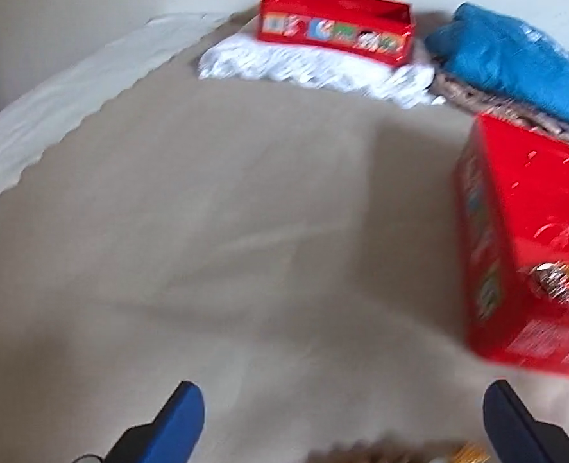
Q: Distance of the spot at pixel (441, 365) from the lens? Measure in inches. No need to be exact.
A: 8 in
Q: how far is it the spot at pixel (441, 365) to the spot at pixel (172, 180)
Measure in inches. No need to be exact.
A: 10 in
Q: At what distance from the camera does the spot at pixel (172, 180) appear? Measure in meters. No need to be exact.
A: 0.33 m
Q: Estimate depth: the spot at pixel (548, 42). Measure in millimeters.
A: 485 mm
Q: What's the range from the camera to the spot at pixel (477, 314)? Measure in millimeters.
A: 221 mm
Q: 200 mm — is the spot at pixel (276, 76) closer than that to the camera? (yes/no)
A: no
